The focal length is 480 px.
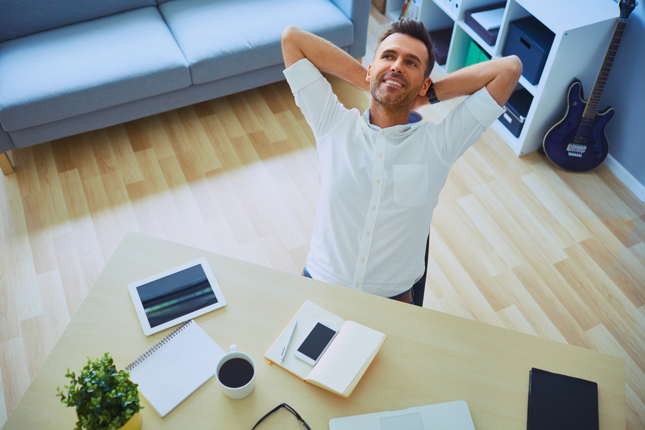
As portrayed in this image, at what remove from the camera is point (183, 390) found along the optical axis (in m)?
1.08

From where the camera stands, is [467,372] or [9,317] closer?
[467,372]

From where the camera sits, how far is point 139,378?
43.1 inches

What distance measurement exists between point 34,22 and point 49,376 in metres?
2.28

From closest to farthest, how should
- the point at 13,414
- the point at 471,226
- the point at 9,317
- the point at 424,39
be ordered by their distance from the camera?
1. the point at 13,414
2. the point at 424,39
3. the point at 9,317
4. the point at 471,226

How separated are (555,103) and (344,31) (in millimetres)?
1207

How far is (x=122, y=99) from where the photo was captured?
2.49 metres

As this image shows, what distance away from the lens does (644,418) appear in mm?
1819

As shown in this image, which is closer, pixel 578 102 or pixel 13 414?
pixel 13 414

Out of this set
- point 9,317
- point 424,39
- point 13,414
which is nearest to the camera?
point 13,414

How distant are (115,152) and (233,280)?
1.77 m

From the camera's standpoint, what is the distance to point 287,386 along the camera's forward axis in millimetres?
1102

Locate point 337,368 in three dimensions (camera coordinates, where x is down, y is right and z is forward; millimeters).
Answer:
(349, 34, 1100)

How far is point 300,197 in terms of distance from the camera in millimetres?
2504

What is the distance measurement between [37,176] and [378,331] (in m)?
2.20

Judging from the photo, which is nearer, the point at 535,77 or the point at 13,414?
the point at 13,414

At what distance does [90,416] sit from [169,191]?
1703mm

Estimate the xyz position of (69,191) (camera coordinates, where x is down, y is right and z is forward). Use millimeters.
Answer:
(-123, -1302, 2496)

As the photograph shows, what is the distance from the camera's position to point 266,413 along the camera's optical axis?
3.48ft

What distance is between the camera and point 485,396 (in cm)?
110

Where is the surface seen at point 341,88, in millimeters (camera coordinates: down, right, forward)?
(-796, 120, 3051)

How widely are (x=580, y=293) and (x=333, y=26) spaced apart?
186cm

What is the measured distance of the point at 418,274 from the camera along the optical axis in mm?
1565
